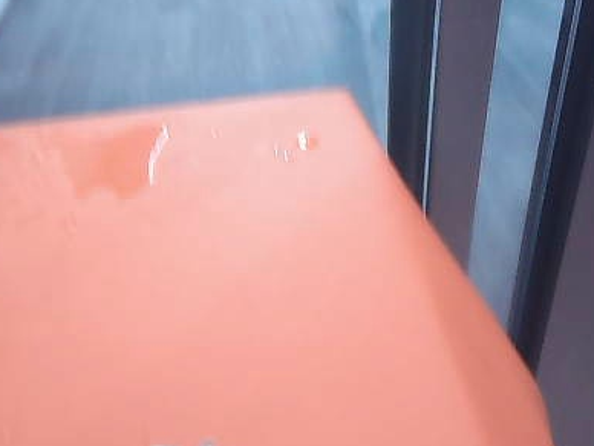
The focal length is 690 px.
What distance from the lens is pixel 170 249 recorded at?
38.1cm

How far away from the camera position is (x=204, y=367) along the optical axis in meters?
0.319

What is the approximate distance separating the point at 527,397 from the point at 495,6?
0.232 metres

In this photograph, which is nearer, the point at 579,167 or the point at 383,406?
the point at 383,406

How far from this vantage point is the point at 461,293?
353mm

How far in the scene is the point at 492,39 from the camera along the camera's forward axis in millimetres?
432

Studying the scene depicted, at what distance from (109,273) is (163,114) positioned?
0.529 feet

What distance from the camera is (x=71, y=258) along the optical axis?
378mm

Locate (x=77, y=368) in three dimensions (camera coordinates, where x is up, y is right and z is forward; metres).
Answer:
(-0.067, -0.101, 0.321)

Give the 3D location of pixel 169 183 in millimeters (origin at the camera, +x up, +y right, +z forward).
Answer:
(25, -79, 427)

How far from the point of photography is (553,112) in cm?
51.8

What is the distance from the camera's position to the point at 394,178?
422 mm

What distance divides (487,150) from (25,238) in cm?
30.6

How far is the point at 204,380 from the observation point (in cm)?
31.3

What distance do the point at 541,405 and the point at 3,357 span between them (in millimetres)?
243

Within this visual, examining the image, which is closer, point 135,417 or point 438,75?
point 135,417

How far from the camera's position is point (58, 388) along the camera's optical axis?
0.313 metres

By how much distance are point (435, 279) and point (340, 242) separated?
0.176 feet

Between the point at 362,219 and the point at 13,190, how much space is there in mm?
219

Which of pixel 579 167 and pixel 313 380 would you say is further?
pixel 579 167

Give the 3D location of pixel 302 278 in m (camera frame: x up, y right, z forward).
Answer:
(-0.028, 0.003, 0.360)
